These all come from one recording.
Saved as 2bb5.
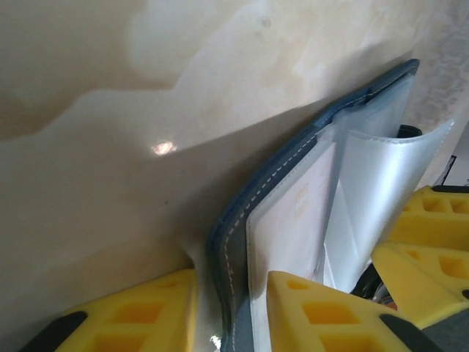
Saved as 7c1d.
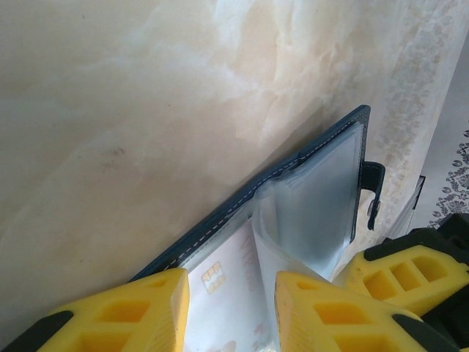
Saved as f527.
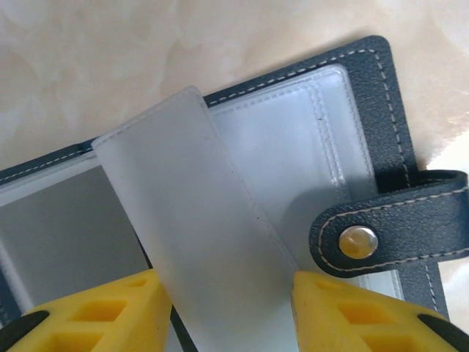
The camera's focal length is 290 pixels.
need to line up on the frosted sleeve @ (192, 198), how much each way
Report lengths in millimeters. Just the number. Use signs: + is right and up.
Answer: [-12, +30]
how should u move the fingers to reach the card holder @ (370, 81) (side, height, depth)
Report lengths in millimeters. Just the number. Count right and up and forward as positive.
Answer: [+38, +61, +14]
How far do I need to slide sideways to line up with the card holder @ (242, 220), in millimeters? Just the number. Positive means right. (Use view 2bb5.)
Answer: +3
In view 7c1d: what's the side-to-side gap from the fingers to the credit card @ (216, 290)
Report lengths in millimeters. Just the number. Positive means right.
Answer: -6
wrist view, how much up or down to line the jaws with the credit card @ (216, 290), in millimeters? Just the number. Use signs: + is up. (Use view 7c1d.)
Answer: -18
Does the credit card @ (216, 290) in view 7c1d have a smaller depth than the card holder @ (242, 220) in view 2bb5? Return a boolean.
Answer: false
